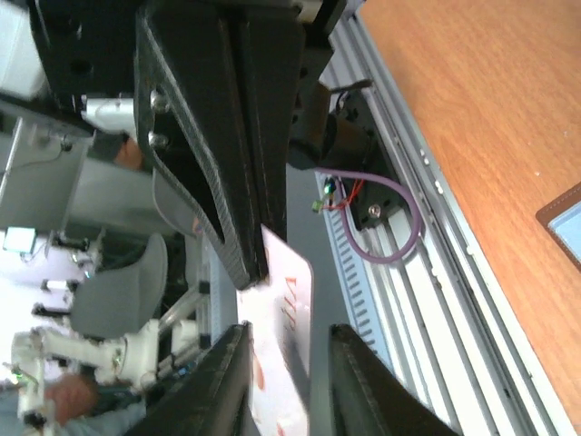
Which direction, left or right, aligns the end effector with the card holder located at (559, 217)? Right
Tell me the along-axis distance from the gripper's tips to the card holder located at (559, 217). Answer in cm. Approx. 15.7 cm
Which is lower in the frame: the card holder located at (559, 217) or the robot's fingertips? The robot's fingertips
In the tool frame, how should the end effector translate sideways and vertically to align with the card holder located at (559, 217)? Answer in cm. 19.2 cm right / 3.9 cm down
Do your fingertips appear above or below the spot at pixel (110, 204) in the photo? Below
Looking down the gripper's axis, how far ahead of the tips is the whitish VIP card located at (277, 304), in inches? Approx. 0.3 in
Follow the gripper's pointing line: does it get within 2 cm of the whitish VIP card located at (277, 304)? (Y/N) Y
